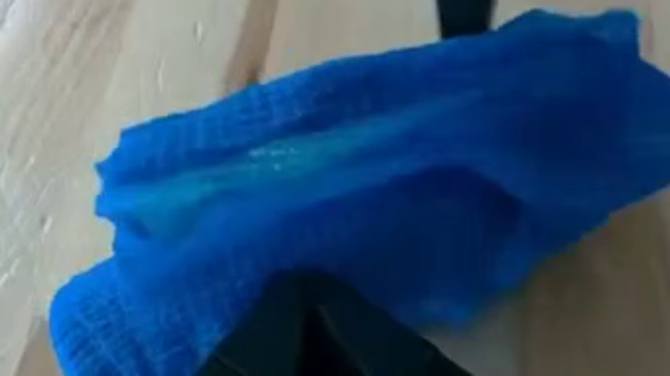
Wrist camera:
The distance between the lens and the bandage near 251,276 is 0.104 meters.
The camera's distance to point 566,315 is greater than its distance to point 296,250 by 0.027 meters.
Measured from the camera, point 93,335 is 0.106 meters away.
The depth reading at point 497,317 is 0.133 meters.
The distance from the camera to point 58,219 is 0.153 meters.
